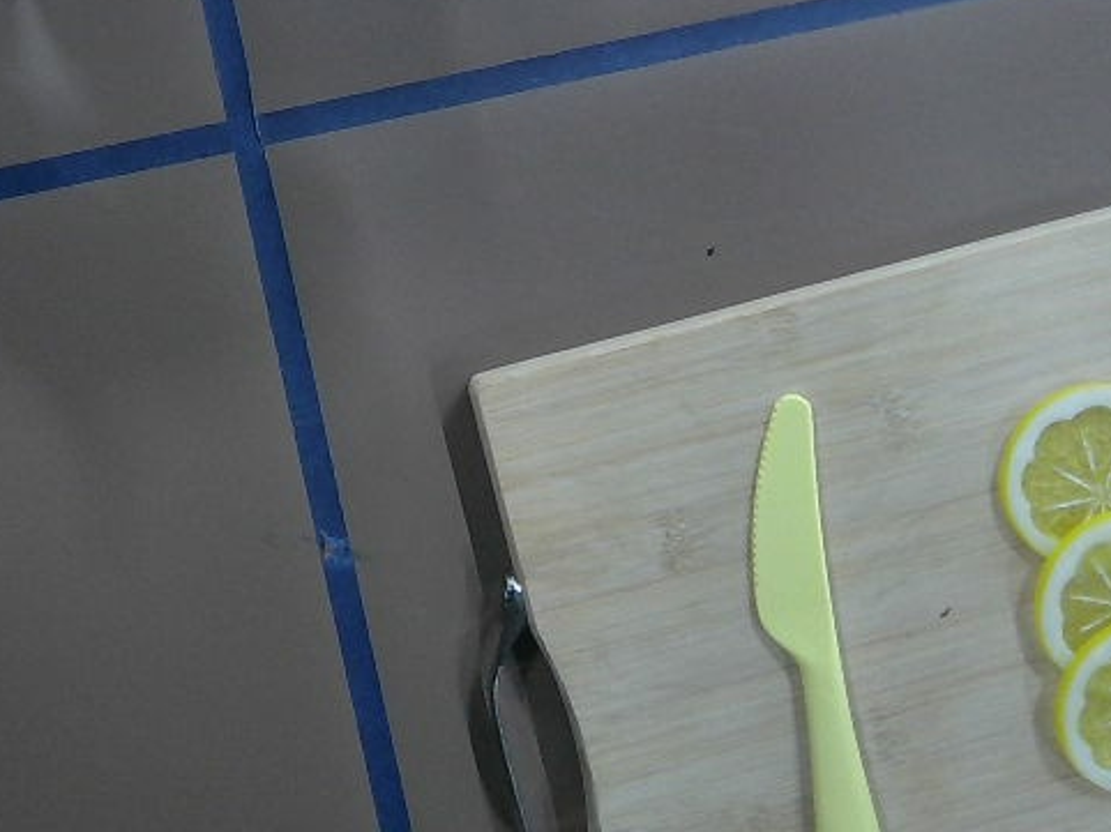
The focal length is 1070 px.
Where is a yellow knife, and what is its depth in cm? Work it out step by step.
Position in the image: (787, 554)
Edges: (761, 624), (830, 613)
Span in the image = √((830 − 761)² + (624 − 613)²) = 70 px
Actual span ≈ 2.1 cm
Distance = focal length × actual span / span in the image = 1070 × 2.1 / 70 = 32.1 cm
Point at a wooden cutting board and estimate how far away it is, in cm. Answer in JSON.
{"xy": [623, 441], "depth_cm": 32.8}
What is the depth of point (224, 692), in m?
0.34
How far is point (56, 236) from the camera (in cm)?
33.5
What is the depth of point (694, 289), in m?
0.34
